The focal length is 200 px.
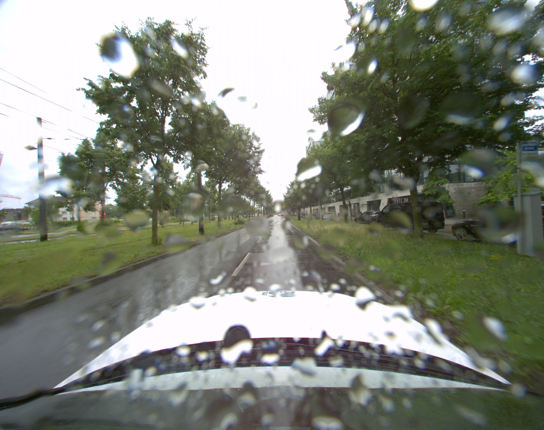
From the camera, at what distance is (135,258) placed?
21.7ft

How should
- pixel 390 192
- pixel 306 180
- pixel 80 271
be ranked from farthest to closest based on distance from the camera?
pixel 390 192
pixel 306 180
pixel 80 271

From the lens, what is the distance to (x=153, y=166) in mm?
9549

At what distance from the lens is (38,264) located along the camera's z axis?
6772 mm

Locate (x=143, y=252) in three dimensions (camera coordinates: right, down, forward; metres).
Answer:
(-4.85, 1.41, 7.46)

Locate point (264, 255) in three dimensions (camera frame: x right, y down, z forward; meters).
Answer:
(-0.42, 1.51, 7.52)

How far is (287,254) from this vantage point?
24.6 feet

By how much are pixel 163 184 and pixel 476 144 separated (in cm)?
3358

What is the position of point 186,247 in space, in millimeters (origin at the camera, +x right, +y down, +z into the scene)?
(-4025, 1504, 9178)

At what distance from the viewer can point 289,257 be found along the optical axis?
712 cm

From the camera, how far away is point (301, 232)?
1775 cm

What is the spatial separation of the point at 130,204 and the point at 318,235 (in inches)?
1617

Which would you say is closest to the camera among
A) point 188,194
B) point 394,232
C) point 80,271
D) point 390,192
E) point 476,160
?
point 80,271

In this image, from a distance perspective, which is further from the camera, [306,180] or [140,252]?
[306,180]

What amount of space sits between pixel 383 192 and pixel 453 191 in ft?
36.5

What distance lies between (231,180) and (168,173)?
29.8 feet

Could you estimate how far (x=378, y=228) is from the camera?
11794mm

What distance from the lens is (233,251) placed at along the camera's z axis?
333 inches

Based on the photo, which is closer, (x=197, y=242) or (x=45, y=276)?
(x=45, y=276)

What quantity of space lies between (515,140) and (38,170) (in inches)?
978

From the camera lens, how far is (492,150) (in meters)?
6.93

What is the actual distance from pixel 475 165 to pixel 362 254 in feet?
14.9

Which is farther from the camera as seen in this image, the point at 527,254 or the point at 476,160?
the point at 476,160
